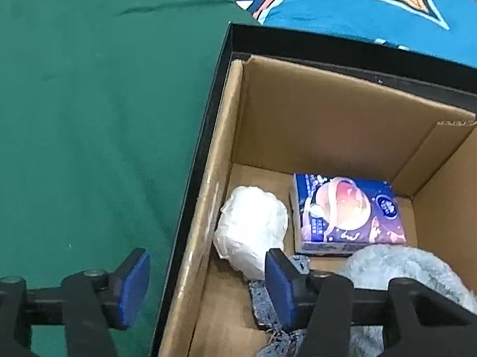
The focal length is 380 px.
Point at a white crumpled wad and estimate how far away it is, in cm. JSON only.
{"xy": [253, 224], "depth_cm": 18.1}
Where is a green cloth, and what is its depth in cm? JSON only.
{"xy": [8, 133], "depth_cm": 28.5}
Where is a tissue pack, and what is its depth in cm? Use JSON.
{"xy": [345, 214], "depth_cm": 20.1}
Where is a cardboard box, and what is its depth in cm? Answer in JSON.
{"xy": [320, 112], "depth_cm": 19.3}
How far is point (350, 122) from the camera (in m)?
0.193
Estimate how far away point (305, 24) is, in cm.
36.0
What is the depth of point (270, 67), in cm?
17.9
